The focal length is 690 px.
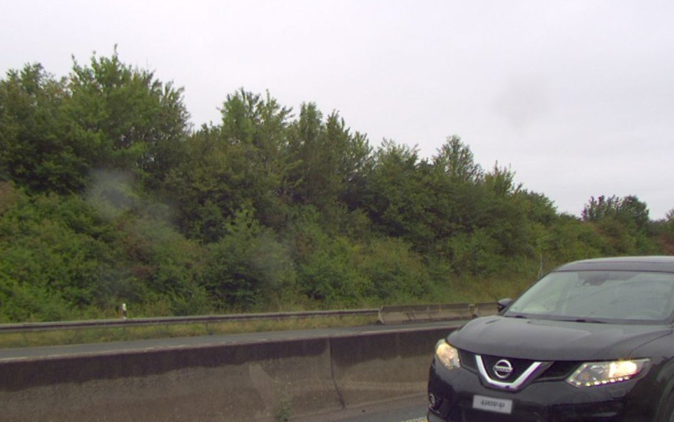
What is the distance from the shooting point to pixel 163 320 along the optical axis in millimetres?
26837

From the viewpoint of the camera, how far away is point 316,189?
55804 mm

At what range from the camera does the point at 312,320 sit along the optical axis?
32872 millimetres

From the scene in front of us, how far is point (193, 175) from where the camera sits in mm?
37954

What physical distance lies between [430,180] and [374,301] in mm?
16845

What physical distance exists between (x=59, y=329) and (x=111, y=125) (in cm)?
1669

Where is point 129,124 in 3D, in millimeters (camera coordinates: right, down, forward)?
(-11053, -4453, 36518)

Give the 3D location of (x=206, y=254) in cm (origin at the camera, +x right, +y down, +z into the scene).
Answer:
(-679, 215, 3559)

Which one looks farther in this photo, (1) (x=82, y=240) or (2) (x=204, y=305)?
(2) (x=204, y=305)

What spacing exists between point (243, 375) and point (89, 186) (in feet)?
96.6

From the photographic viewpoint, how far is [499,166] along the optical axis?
2552 inches

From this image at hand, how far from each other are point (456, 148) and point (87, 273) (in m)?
36.6

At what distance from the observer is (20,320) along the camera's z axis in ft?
82.0

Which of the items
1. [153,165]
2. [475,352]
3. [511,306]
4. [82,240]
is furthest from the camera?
[153,165]

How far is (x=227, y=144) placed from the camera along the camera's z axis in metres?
41.2

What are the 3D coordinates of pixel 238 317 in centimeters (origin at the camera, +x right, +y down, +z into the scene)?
(-427, 441, 2966)

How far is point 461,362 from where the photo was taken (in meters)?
5.68

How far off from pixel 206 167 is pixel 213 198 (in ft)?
5.67

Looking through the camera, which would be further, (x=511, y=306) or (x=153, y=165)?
(x=153, y=165)

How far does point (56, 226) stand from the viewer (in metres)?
28.7

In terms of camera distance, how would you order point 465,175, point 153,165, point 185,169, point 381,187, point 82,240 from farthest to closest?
1. point 465,175
2. point 381,187
3. point 153,165
4. point 185,169
5. point 82,240

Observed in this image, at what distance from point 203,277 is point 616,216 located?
6327 cm
